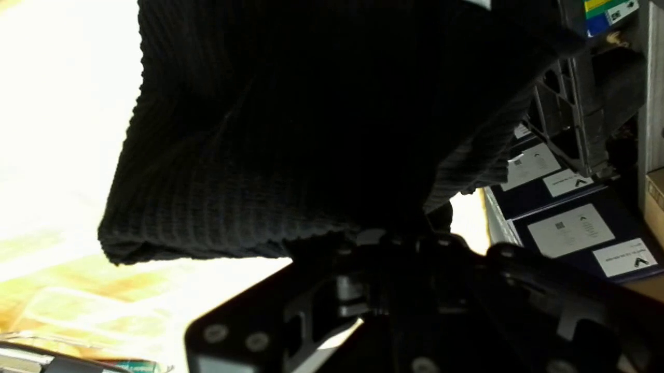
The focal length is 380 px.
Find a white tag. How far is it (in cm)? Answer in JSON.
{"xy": [575, 229], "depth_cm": 89.2}
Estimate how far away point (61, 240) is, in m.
0.36
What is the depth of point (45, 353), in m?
0.40
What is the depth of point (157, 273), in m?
0.42
